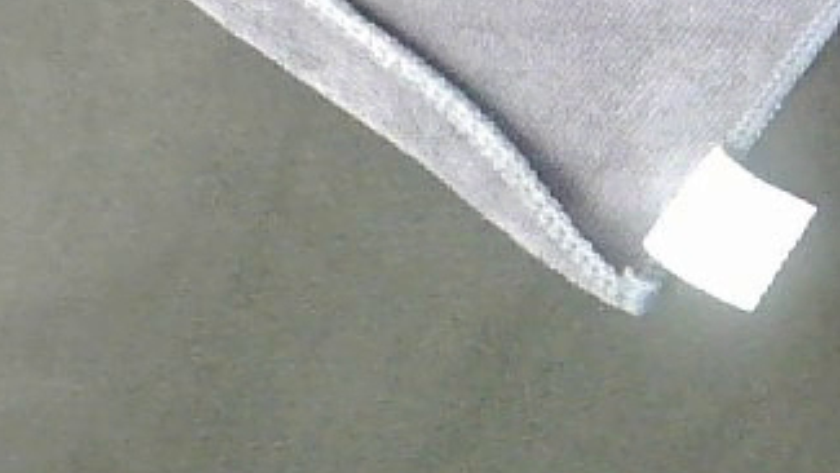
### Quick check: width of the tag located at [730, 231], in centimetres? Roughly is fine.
Best guess: 3 cm.

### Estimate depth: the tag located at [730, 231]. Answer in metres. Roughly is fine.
It's roughly 0.27 m from the lens.

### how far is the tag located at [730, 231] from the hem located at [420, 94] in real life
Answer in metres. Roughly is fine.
~0.07 m

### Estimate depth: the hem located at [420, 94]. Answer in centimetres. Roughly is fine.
Maybe 27 cm.

